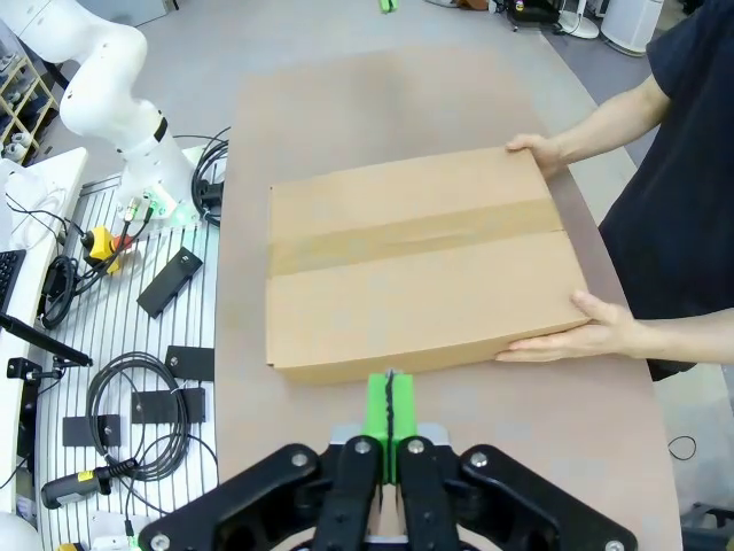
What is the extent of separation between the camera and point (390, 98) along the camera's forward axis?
73.2 centimetres

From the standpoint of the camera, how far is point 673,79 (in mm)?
402

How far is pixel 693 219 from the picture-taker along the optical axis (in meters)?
0.421

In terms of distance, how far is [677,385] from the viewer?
1.268 m

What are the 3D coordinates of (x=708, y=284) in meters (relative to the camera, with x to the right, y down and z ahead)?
(0.476, -0.004, 0.430)

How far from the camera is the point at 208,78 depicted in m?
2.219

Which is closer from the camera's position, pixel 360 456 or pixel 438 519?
pixel 438 519

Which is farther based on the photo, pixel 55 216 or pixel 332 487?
pixel 55 216

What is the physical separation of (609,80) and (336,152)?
92.75 inches

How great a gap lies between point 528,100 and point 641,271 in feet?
1.298

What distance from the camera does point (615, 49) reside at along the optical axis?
221.5cm

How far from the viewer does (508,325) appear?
1.333 feet

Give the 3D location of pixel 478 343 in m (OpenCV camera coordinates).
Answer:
(0.116, 0.059, 0.413)

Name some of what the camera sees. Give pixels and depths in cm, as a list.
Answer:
- box (418, 265): 44.9 cm

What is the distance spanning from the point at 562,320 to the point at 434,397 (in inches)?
7.23

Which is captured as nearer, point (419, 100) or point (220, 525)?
point (220, 525)

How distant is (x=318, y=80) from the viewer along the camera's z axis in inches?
30.56

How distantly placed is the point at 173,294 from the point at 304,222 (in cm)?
40.3
